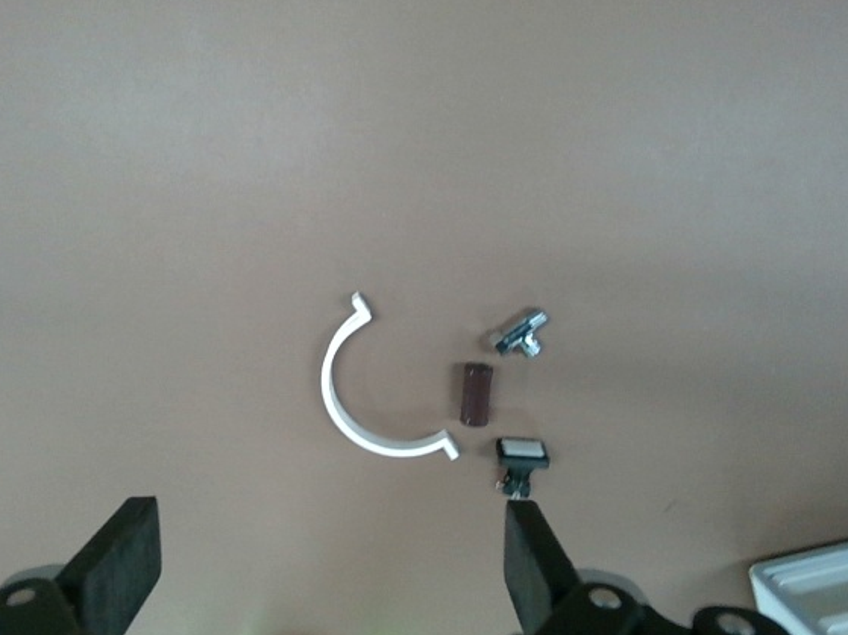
The metal bolt at pixel (x=733, y=623) is positioned to the gripper's right.
The brown cylinder at pixel (x=477, y=381) is positioned to the gripper's right.
Seen from the camera, the metal bolt at pixel (x=733, y=623) lies at a depth of 95 mm.
